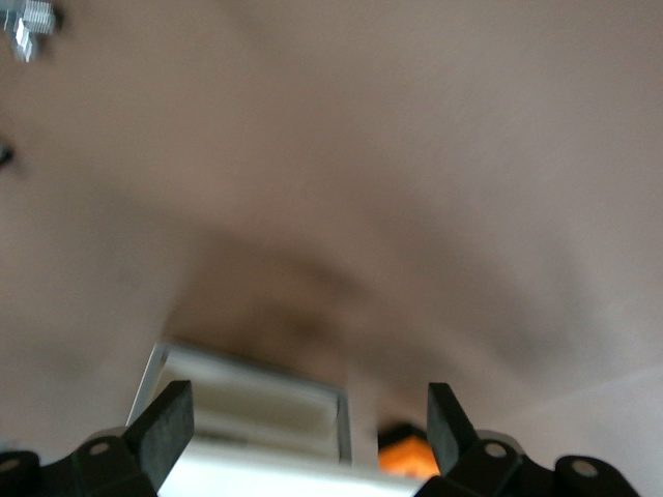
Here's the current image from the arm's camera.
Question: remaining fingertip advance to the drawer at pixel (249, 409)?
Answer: It's 389 mm.

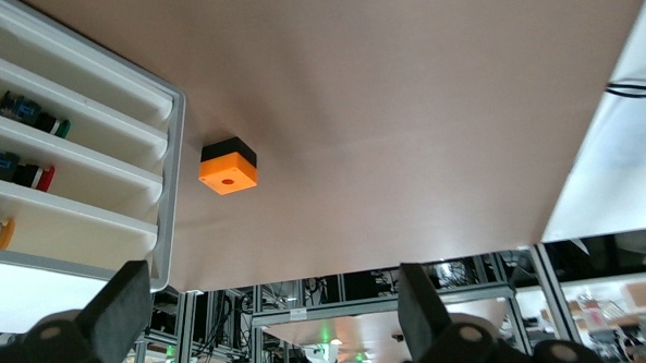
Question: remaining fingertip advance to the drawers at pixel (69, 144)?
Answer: It's 308 mm.

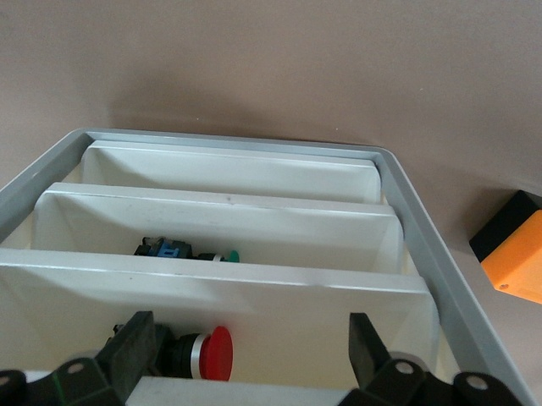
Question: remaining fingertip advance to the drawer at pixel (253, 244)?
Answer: It's 97 mm.

